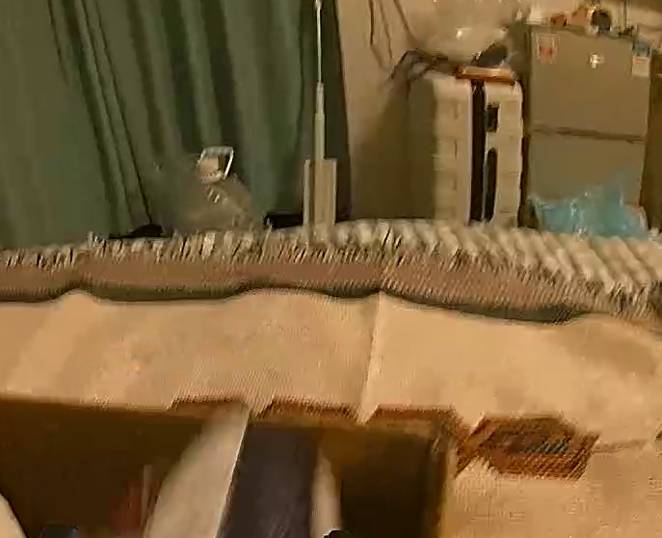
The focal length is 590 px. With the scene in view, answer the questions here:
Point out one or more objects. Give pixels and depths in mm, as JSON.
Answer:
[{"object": "box", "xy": [48, 444], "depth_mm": 223}]

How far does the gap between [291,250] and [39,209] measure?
1440 millimetres

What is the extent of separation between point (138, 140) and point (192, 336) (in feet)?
6.153

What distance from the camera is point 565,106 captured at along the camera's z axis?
1578mm

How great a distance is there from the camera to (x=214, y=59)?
200.1 centimetres

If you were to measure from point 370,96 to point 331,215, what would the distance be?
1.435 ft

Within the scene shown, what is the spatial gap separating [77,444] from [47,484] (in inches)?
1.48

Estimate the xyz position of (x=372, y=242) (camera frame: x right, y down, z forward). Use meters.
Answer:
(0.035, -0.023, 0.505)

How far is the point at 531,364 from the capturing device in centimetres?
37.5

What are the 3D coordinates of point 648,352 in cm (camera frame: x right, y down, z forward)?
(21.8, 4.4, 35.9)

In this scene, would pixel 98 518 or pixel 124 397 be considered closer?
pixel 98 518

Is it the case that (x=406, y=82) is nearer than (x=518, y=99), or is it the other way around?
(x=518, y=99)

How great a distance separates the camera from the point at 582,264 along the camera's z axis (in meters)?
0.500

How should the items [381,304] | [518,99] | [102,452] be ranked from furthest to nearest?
[518,99]
[381,304]
[102,452]

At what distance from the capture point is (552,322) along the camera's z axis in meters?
0.416

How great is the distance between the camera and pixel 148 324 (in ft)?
1.402

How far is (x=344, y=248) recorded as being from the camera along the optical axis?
0.498 meters

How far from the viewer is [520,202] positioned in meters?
1.687
